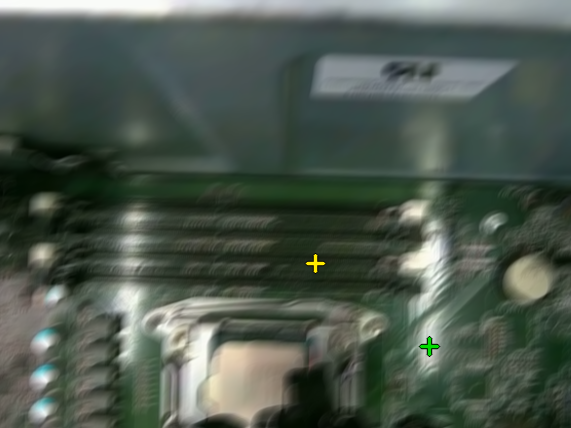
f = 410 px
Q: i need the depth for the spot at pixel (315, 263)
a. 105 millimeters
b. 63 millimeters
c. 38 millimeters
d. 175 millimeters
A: d
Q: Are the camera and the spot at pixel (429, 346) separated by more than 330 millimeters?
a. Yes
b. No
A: b
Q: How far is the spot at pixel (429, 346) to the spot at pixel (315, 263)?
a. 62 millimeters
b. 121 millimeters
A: a
